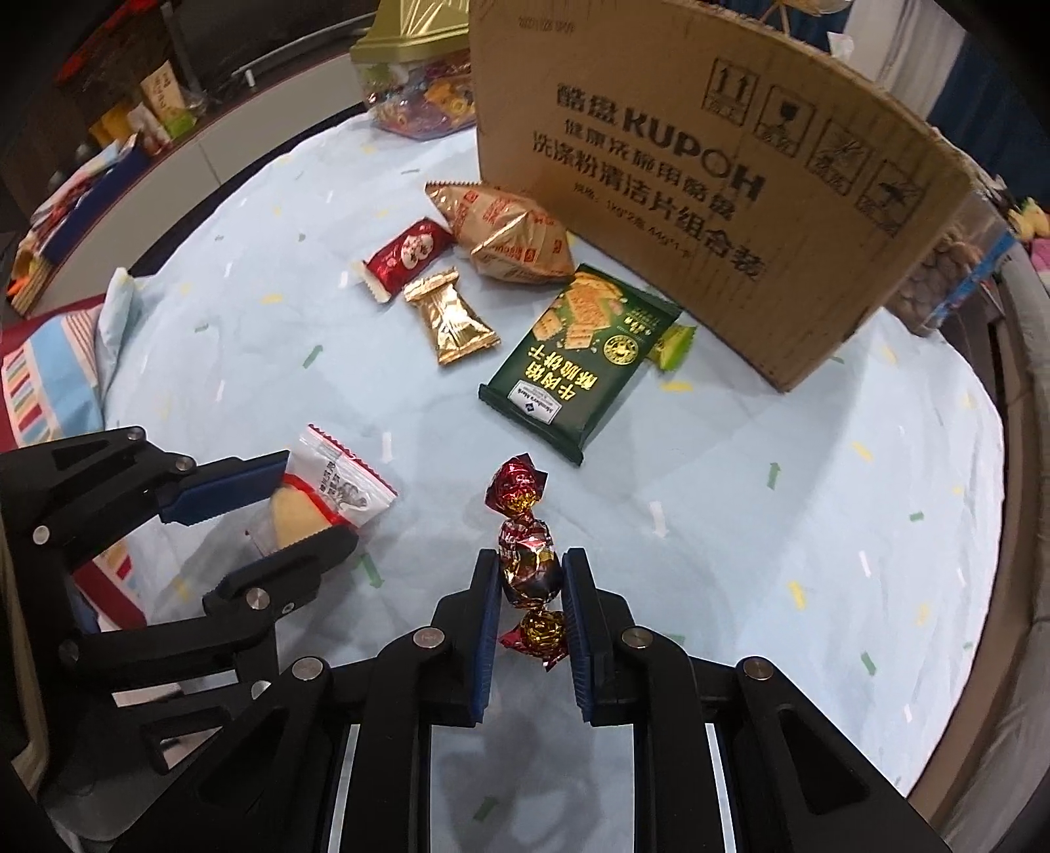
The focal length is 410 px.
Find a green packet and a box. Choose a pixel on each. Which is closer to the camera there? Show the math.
Green packet: at (577, 356), depth ≈ 16.4 cm
Box: at (723, 158), depth ≈ 11.0 cm
Compare the depths: 11.0 < 16.4
Answer: box
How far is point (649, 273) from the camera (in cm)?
19.4
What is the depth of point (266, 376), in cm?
18.0
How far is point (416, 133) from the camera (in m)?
0.259
